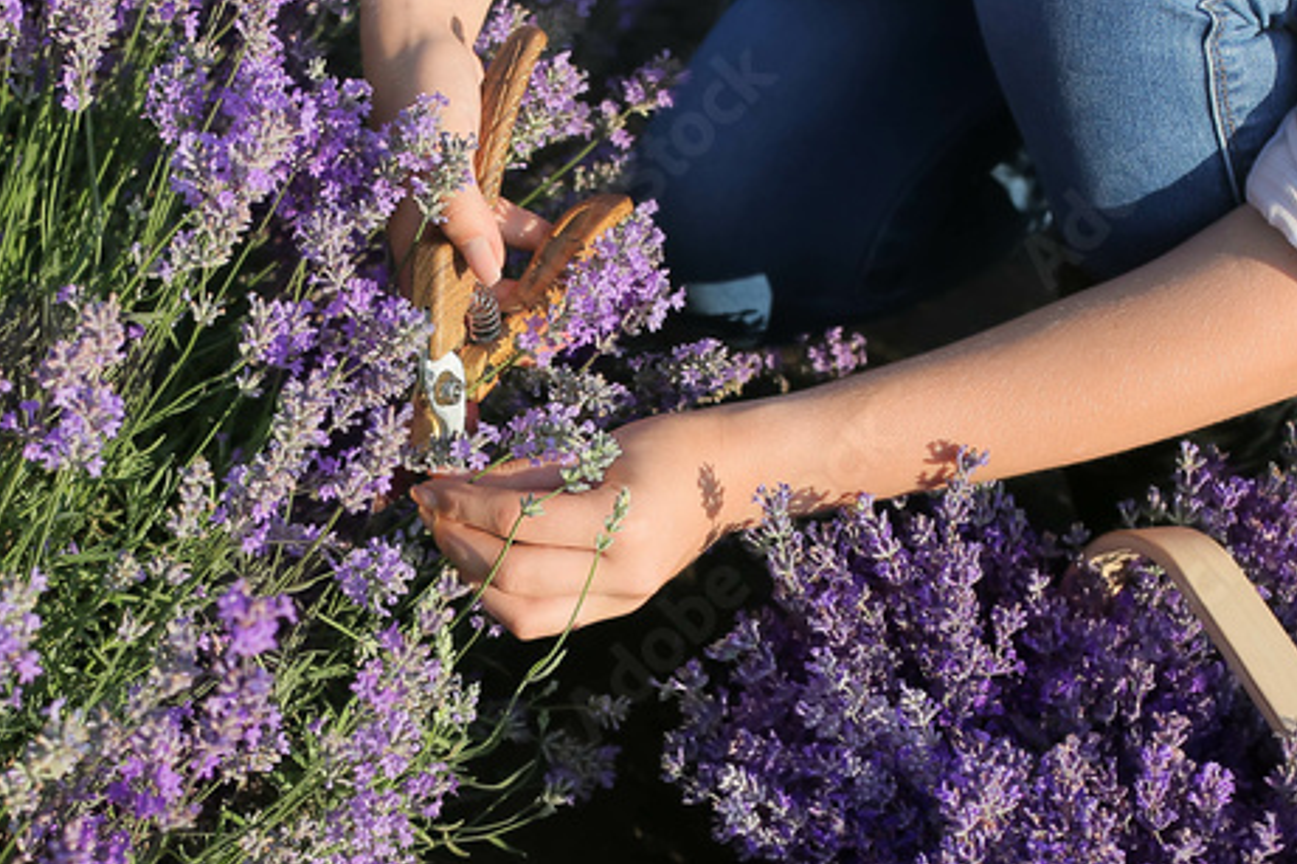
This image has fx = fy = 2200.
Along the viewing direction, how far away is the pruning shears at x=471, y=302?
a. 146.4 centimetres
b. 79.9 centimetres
b.
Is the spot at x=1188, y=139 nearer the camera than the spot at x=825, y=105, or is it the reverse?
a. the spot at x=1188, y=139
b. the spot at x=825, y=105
a.
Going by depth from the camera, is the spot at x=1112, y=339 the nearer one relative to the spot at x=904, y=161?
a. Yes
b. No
a.
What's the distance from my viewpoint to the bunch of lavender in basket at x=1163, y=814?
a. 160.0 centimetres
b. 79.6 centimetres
b.
